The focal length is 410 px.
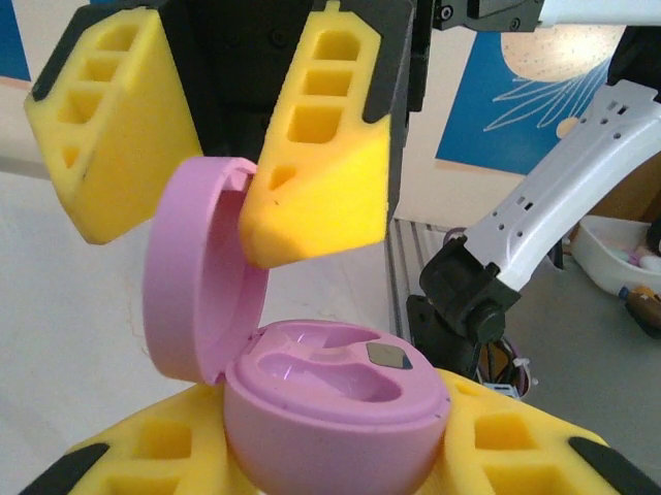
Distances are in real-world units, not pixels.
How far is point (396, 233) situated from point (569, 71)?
1.143 ft

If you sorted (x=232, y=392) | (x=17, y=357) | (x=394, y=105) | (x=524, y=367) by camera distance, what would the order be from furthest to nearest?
(x=524, y=367), (x=17, y=357), (x=394, y=105), (x=232, y=392)

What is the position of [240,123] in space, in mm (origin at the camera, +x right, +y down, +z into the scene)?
(-33, -46, 149)

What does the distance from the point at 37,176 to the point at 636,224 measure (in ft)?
3.472

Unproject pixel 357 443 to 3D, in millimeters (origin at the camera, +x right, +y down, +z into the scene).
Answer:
(4, 26, 53)

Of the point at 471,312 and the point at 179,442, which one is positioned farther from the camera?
the point at 471,312

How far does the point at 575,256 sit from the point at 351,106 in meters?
0.748

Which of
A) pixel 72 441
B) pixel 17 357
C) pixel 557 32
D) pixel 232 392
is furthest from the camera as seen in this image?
pixel 557 32

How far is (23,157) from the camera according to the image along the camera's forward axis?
0.706m

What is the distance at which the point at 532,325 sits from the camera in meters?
0.567

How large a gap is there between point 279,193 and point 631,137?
362mm

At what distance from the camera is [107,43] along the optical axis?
0.349 feet

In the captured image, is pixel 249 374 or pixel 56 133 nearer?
pixel 249 374

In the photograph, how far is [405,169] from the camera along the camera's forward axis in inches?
26.87

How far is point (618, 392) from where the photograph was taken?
49.0 centimetres

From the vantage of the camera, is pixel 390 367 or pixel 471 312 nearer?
pixel 390 367

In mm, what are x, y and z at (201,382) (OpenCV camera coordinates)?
(-21, 22, 64)

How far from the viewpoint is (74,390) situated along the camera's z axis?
1.217 ft

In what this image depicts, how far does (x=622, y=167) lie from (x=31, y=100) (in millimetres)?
403

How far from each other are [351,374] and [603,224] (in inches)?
32.68

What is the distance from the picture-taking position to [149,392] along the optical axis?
382 mm

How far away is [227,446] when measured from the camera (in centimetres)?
6.4

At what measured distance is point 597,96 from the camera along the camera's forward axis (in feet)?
1.158
